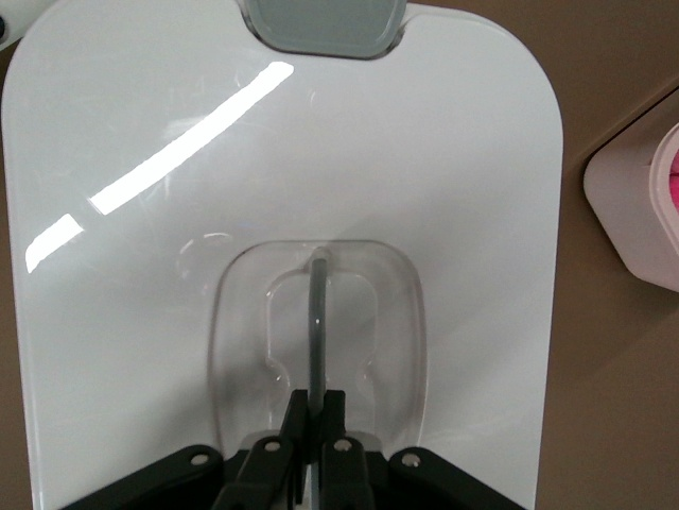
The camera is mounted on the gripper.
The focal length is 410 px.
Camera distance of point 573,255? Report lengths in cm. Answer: 52 cm.
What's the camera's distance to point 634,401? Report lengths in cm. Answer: 57 cm.
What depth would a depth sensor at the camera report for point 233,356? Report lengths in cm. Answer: 18 cm.
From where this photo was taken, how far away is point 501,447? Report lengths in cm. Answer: 20 cm.
